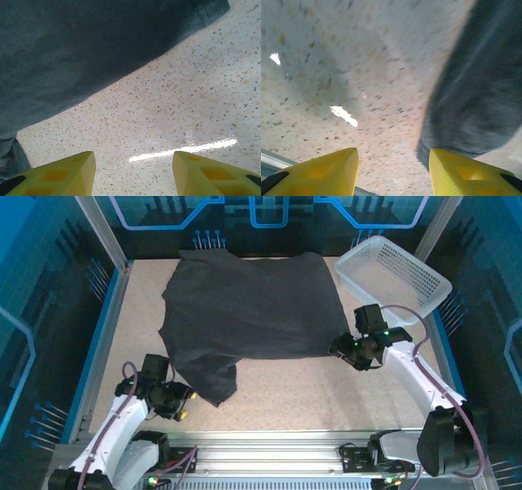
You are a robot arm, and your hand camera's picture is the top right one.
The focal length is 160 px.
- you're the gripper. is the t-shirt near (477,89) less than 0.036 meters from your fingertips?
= no
